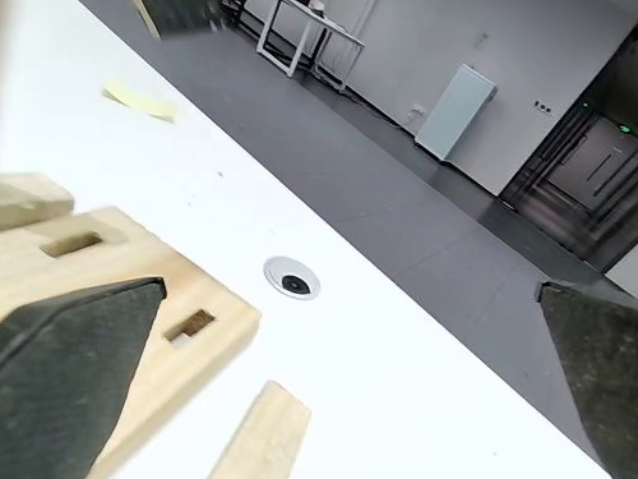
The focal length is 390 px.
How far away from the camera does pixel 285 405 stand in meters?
0.23

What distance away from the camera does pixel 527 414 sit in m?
0.35

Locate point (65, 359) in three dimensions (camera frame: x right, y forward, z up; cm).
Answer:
(-4.0, 6.5, -1.9)

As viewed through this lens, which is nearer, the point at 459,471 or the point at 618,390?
the point at 618,390

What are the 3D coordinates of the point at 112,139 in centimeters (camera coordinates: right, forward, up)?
(-20.0, 40.6, 9.6)

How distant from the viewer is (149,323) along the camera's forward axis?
92 millimetres

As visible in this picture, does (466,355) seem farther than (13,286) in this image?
Yes

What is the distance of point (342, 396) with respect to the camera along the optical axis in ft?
0.87

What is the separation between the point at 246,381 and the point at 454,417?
17.8cm

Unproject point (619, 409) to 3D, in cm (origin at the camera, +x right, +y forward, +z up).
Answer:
(5.2, 6.1, -2.9)

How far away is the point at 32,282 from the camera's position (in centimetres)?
20.3

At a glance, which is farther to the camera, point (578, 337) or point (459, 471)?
point (459, 471)

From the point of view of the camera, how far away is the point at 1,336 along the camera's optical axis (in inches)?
2.30

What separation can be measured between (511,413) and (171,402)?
0.30 m

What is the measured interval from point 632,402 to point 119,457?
18.1 centimetres

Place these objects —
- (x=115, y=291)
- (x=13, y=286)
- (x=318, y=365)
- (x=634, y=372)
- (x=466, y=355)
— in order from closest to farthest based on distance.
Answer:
(x=634, y=372), (x=115, y=291), (x=13, y=286), (x=318, y=365), (x=466, y=355)

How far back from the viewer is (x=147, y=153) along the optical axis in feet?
1.36

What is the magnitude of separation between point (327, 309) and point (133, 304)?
26.3 cm

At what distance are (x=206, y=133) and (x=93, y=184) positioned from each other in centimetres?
21.9

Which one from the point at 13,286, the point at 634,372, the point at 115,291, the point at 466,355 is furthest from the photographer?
the point at 466,355

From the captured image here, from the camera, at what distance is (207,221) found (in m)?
0.37

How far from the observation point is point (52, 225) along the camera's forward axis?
9.64 inches

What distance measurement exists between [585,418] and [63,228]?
0.891 ft
